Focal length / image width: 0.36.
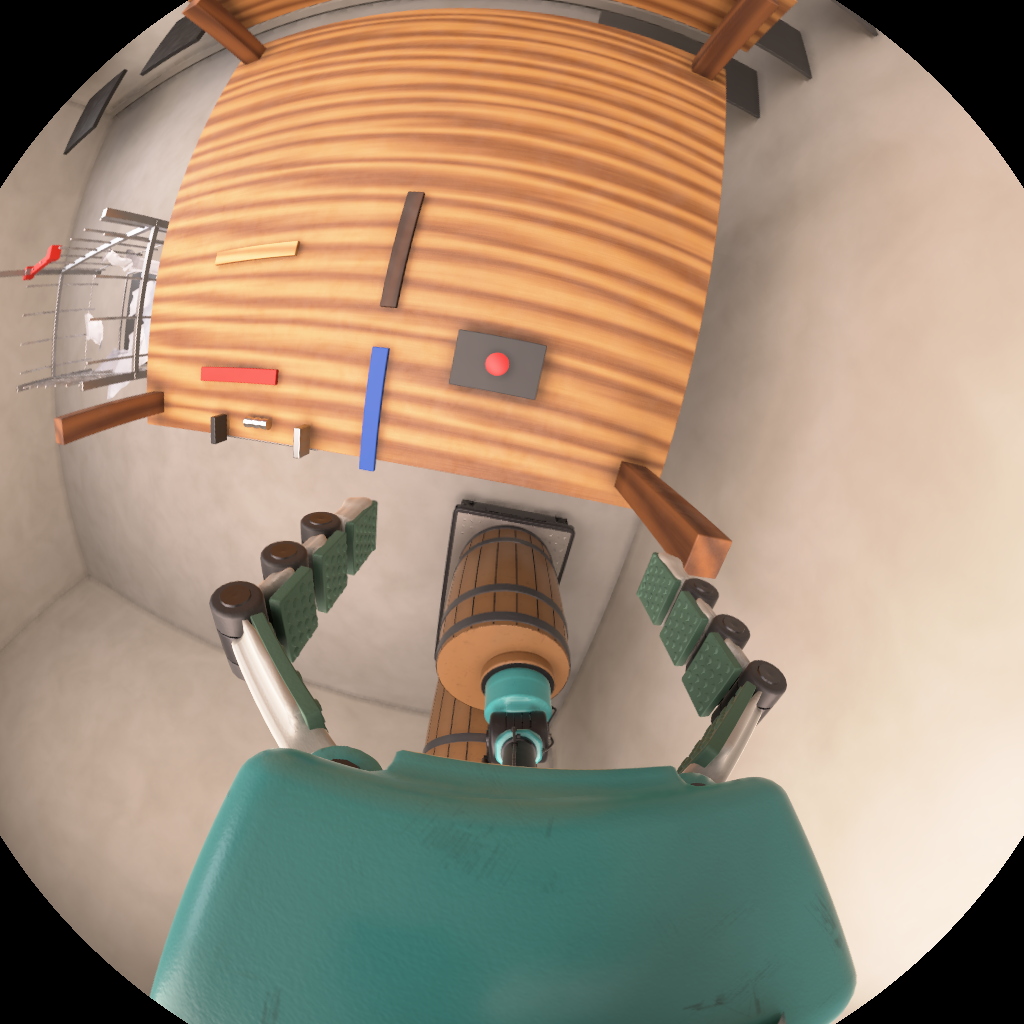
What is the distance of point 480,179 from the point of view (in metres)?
0.43

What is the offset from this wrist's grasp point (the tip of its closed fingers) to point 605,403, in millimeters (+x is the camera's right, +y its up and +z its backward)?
(157, 200, -437)

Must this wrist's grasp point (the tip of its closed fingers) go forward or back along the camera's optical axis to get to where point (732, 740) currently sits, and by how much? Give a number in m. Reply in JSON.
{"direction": "back", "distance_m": 0.090}

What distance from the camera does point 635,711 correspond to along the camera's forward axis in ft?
3.82

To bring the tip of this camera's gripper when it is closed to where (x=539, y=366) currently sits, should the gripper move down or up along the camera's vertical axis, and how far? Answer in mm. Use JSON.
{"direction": "up", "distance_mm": 242}

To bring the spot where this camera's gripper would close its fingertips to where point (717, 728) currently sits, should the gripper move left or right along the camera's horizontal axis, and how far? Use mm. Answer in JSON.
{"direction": "right", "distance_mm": 45}

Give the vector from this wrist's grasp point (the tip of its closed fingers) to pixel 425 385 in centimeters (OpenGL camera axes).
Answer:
(-14.6, 22.7, -42.5)

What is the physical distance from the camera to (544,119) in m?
0.38

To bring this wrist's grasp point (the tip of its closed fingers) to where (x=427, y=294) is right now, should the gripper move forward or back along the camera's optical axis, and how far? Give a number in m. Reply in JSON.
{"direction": "forward", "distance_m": 0.366}

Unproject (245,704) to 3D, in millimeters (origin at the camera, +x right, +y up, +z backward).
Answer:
(-1678, -1212, -1642)

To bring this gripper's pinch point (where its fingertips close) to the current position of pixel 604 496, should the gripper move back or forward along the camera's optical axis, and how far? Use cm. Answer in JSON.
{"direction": "forward", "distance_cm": 50.1}

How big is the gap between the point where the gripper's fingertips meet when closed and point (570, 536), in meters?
1.27

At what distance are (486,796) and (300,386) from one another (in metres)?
0.71

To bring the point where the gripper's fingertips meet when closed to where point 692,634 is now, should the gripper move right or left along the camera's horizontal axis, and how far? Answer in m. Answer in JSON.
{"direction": "right", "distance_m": 0.059}

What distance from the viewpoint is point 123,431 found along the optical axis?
1317 millimetres

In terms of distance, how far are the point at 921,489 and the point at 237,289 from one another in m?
1.29

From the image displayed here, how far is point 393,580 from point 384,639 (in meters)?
0.41

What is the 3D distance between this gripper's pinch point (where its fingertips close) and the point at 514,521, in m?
1.22

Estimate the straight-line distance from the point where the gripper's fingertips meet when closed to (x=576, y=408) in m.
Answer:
0.49

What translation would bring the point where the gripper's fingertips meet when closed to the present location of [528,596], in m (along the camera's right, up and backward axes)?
(0.043, -0.209, -0.807)
